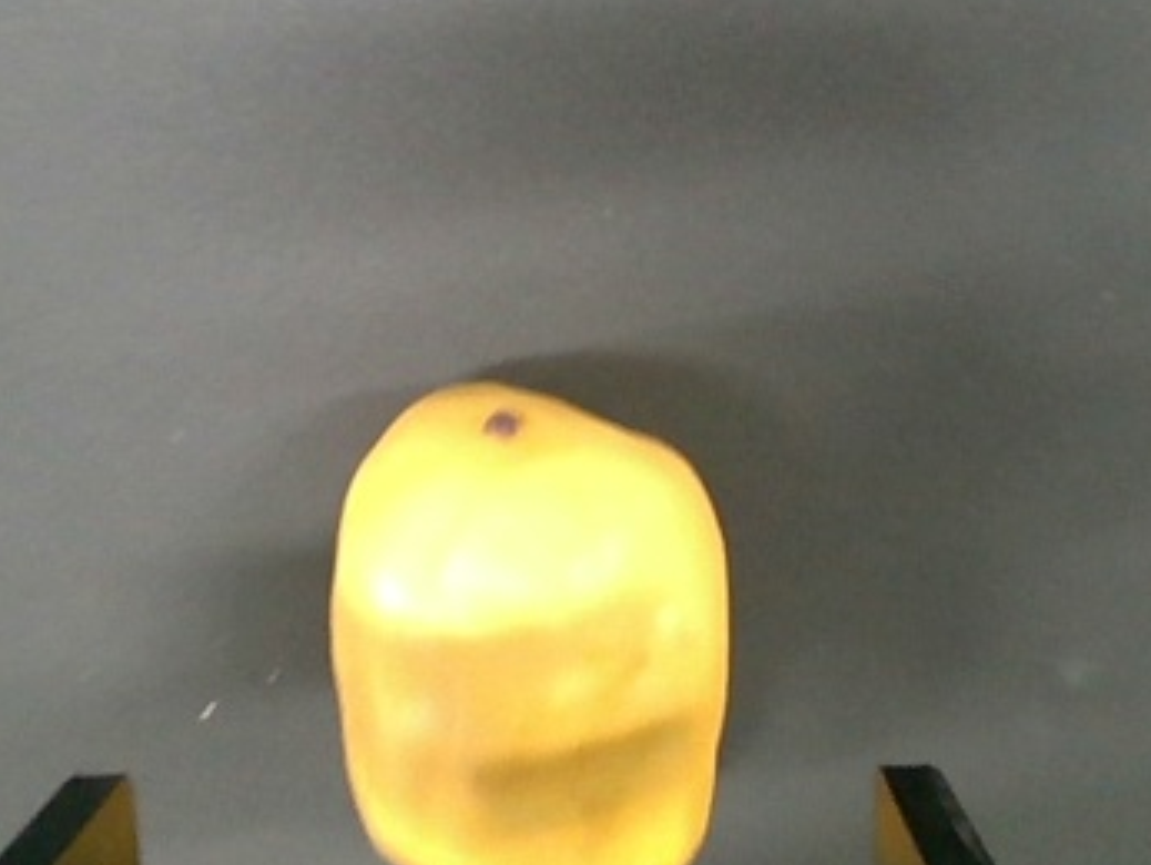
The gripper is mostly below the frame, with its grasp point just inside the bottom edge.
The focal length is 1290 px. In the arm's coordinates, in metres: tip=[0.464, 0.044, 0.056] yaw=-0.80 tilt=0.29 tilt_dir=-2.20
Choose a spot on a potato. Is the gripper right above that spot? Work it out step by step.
Potato: pixel (523, 660)
Going straight down, the gripper lands at: (512, 747)
Offset right in the picture: about 0.003 m
Offset up in the picture: about 0.014 m
Picture right, in the arm's axes = (cos(yaw), sin(yaw)) = (cos(-0.80), sin(-0.80)) = (0.697, -0.717)
Picture up, in the arm's axes = (-sin(yaw), cos(yaw)) = (0.717, 0.697)
Move = offset right * picture right + offset up * picture up = 0.003 * (0.697, -0.717) + 0.014 * (0.717, 0.697) = (0.012, 0.008) m
Goal = tip + move = (0.464, 0.044) + (0.012, 0.008) = (0.476, 0.052) m
Distance to move = sqrt(0.012^2 + 0.008^2) = 0.014 m
Lined up (within 0.02 m)? 0.014 < 0.02, so yes
